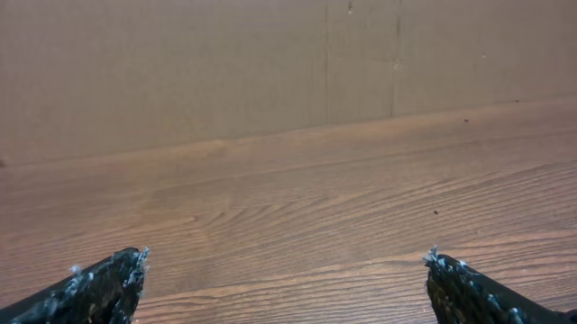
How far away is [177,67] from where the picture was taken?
545 mm

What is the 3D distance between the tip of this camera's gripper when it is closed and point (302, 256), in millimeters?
236

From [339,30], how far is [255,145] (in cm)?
27.2

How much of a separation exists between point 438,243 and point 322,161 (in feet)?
0.744

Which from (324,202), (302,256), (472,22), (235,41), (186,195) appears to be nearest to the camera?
(302,256)

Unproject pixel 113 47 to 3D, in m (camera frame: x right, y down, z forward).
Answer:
(-0.313, -0.205, 0.516)

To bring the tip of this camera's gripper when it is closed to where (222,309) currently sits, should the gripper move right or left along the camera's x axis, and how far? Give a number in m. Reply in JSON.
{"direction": "left", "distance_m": 0.062}

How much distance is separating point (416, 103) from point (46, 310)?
68.9cm

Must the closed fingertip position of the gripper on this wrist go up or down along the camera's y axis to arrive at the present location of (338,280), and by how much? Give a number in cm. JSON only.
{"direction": "down", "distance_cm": 8.3}

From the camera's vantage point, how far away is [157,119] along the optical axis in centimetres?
58.3

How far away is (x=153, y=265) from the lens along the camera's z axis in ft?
1.069

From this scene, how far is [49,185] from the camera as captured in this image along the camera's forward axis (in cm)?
50.5

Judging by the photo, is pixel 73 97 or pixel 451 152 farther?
pixel 73 97

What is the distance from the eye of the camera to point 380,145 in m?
0.533

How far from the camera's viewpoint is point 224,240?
1.152ft

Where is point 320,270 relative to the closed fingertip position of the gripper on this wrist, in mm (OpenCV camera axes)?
(33, 78, 207)

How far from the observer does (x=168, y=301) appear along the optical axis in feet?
0.935

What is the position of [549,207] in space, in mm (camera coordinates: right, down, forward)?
(319, 55, 355)

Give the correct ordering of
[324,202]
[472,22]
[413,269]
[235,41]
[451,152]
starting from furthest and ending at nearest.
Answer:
1. [472,22]
2. [235,41]
3. [451,152]
4. [324,202]
5. [413,269]

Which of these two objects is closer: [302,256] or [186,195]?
[302,256]

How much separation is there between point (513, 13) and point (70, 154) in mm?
941

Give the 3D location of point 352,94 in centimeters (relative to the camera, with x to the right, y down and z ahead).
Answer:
(13.2, -14.2, 61.5)

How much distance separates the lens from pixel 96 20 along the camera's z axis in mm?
495

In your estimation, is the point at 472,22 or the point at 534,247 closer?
the point at 534,247

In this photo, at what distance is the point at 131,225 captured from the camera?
1.284ft

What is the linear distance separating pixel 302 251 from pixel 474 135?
0.419m
